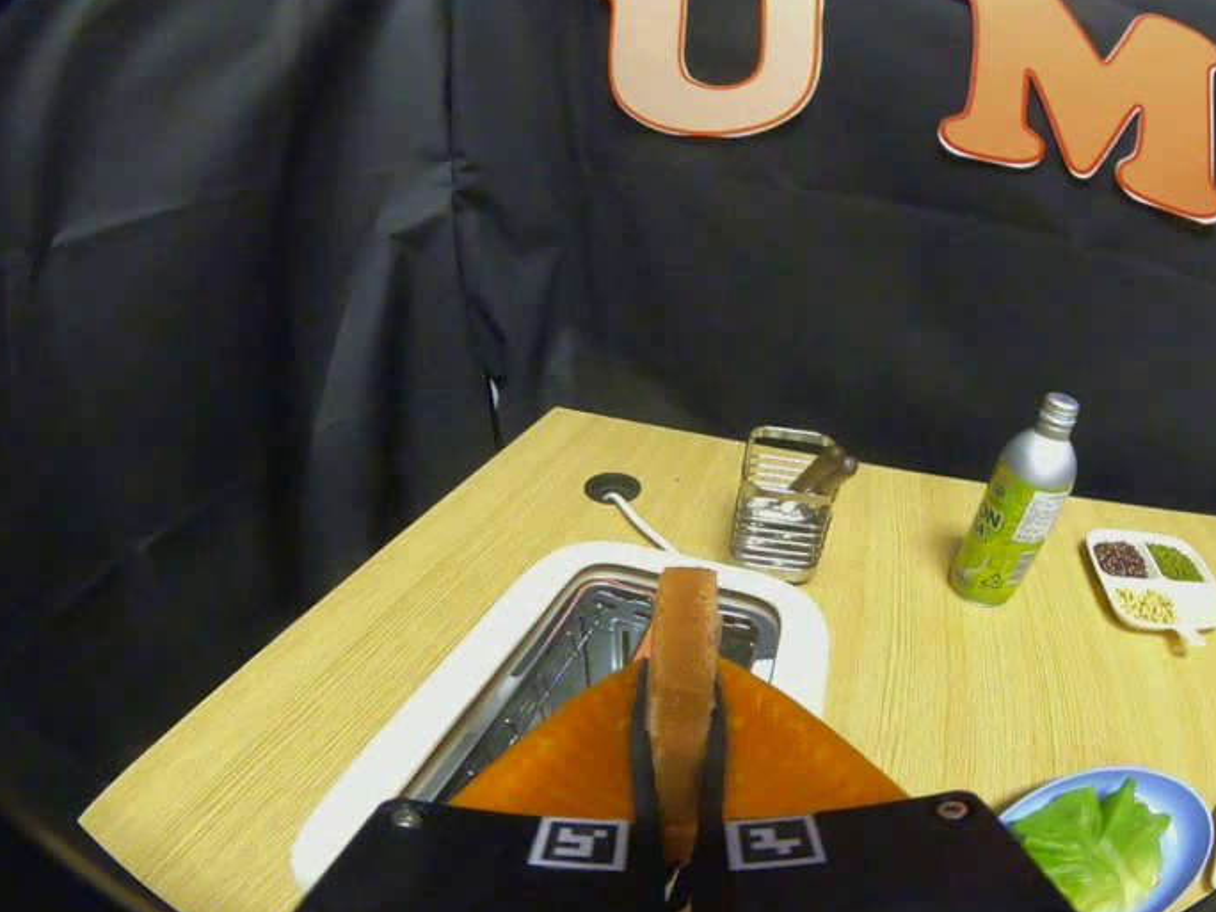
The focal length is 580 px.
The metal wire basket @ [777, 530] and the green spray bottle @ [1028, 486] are 19 cm apart.
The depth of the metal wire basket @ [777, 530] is 43 cm.
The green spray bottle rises 18 cm from the table.
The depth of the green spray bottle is 36 cm.
